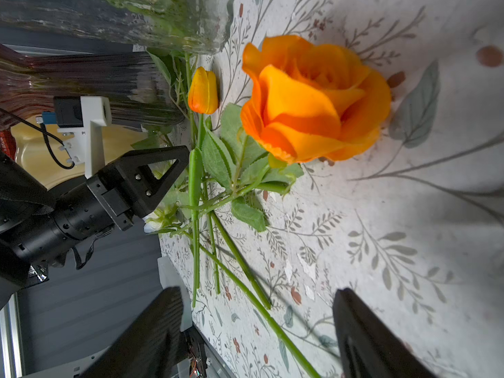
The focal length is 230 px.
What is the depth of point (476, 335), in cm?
9.2
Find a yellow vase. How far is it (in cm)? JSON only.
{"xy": [33, 157], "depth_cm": 36.8}
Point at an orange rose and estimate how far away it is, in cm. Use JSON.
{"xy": [315, 110], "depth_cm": 9.1}
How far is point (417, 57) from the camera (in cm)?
9.7
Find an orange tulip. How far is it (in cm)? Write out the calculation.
Position in the image: (202, 97)
Edge pixels: (189, 90), (216, 90)
Size in pixels = 216 - 189 = 27 px
Physical size ≈ 2.9 cm
Depth = focal length * physical size / size in pixels = 230 * 2.9 / 27 = 24.7 cm
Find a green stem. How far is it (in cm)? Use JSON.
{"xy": [272, 323], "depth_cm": 21.0}
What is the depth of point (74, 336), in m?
0.651
